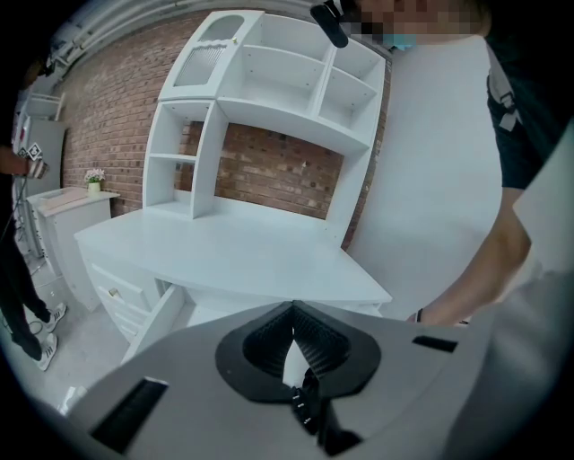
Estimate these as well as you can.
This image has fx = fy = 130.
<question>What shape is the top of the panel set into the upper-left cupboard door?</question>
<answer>Arched</answer>
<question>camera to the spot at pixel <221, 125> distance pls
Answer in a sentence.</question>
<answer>The spot at pixel <221, 125> has a depth from the camera of 51 cm.</answer>
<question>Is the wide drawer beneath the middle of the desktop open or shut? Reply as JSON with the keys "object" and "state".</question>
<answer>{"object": "wide drawer", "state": "open"}</answer>
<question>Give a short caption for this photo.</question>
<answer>White desk with shelves against a brick wall</answer>
